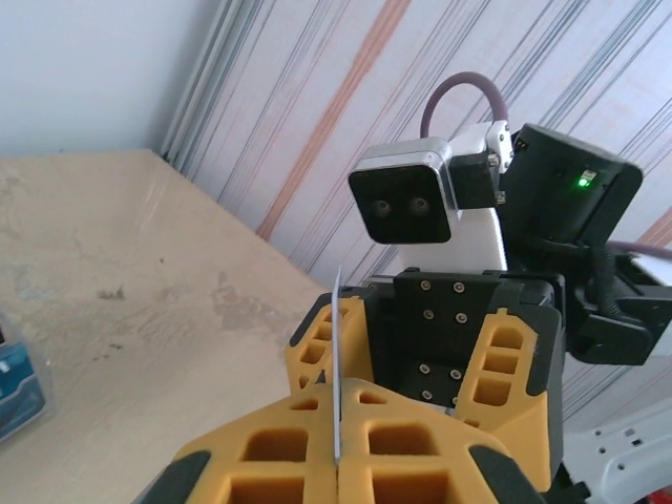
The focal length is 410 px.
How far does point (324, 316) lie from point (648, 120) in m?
0.625

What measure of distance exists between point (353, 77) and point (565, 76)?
1.068 ft

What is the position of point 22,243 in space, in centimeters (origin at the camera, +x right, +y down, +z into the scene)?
(-34.8, -0.7, 45.5)

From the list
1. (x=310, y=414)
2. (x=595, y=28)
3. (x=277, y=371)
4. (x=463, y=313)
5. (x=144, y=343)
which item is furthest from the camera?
(x=595, y=28)

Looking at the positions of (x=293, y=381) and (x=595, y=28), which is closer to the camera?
(x=293, y=381)

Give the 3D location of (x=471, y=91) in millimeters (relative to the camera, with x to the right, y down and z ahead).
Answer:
(221, -248, 641)

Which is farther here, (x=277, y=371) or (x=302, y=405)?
(x=277, y=371)

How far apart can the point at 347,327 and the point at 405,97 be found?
58.8cm

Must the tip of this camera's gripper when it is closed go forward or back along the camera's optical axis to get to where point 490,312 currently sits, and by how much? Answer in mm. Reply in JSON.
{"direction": "forward", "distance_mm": 66}

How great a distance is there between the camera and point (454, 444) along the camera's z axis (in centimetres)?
6.3

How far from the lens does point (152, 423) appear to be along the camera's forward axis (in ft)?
1.227

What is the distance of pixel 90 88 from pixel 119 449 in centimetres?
58.3

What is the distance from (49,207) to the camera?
52.1 centimetres

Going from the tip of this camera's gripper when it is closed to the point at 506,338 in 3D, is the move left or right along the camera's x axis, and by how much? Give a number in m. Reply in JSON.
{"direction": "right", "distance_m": 0.064}

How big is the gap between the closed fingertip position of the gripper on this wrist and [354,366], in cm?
9.0

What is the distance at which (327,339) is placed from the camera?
0.609 ft

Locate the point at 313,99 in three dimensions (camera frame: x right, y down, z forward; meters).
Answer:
(-0.033, -0.269, 0.731)

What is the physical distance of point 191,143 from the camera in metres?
0.837

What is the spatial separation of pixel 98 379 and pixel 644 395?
785 millimetres

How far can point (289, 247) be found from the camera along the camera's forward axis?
81.7 centimetres

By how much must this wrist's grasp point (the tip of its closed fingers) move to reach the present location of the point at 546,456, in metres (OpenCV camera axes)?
(0.066, 0.030, 0.032)

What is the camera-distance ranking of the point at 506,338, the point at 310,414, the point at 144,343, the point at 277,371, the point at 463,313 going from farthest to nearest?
the point at 277,371 → the point at 144,343 → the point at 463,313 → the point at 506,338 → the point at 310,414

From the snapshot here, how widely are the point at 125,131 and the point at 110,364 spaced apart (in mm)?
553

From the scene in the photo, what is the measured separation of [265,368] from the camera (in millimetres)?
505

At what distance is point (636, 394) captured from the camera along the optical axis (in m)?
0.661

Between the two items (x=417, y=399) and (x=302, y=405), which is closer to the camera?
(x=302, y=405)

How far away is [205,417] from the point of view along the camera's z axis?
408 millimetres
